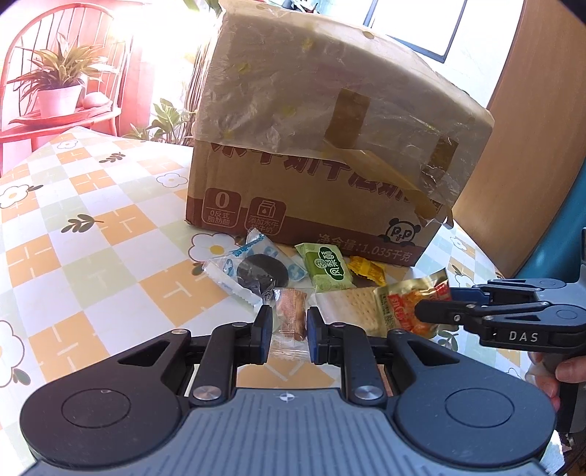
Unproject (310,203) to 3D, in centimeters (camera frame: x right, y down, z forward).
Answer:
(2.2, -4.4, 27.1)

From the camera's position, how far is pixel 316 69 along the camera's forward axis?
186 mm

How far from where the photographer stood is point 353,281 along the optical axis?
0.905ft

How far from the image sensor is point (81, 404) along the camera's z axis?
45mm

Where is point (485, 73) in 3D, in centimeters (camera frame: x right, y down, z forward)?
(88.6, -78.0, 79.0)

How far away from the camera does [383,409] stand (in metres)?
0.056

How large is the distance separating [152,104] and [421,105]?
877 mm

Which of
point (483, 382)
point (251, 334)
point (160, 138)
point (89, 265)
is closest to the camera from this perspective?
point (483, 382)

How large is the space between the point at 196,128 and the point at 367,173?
15.3 centimetres

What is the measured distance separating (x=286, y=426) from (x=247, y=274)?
0.186m

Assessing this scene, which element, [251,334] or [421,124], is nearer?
[251,334]

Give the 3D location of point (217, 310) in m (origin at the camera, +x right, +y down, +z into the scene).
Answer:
(-0.057, 0.051, 0.214)

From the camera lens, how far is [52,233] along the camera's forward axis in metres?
0.204

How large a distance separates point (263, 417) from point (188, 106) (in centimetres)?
106.3

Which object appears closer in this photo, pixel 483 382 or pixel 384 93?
pixel 483 382

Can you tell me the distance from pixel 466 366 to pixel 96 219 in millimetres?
322

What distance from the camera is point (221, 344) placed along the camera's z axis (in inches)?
3.40

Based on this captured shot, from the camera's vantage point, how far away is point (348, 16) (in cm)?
116.8

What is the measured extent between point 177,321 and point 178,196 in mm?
181

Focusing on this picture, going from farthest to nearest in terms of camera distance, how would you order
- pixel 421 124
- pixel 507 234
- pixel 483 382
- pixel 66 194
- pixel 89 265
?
pixel 507 234, pixel 66 194, pixel 421 124, pixel 89 265, pixel 483 382

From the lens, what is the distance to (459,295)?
0.680 feet

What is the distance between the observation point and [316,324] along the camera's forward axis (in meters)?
0.120

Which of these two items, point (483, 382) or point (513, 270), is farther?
point (513, 270)
